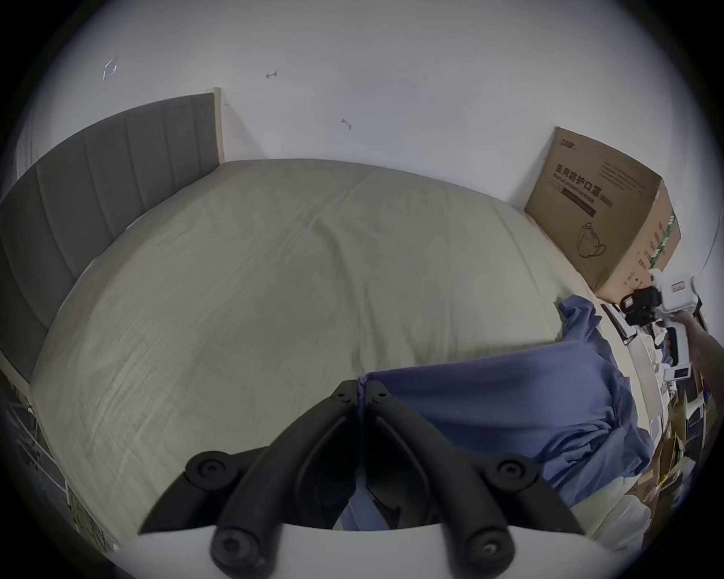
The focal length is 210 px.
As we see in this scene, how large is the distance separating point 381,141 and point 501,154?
0.53 meters

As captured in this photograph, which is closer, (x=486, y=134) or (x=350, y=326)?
(x=350, y=326)

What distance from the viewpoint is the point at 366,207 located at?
18.33 inches

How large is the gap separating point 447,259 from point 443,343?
183mm

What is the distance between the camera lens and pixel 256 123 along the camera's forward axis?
0.66 meters

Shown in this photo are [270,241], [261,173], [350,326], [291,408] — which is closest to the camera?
[291,408]

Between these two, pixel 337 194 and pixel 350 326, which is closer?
pixel 350 326

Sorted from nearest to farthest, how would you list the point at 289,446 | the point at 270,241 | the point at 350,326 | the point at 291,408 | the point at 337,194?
the point at 289,446, the point at 291,408, the point at 350,326, the point at 270,241, the point at 337,194

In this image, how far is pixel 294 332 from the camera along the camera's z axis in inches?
8.95

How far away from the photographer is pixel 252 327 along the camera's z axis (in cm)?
22.3

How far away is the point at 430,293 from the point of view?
0.982 feet

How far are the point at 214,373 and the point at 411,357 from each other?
0.21m

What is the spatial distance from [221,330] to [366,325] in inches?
6.82

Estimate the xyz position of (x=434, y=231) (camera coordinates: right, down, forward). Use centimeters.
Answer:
(15.4, -12.7, 43.5)

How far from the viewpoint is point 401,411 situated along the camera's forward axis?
75 millimetres

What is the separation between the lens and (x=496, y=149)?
2.206 feet

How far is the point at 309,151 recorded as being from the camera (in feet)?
2.52

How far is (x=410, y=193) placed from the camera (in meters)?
0.59

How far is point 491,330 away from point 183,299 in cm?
43.3

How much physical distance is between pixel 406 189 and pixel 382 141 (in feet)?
1.03

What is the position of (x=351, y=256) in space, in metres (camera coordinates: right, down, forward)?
(-0.017, -0.052, 0.332)

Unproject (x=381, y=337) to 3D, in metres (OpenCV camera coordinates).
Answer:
(0.021, 0.054, 0.238)

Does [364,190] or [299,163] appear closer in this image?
[364,190]
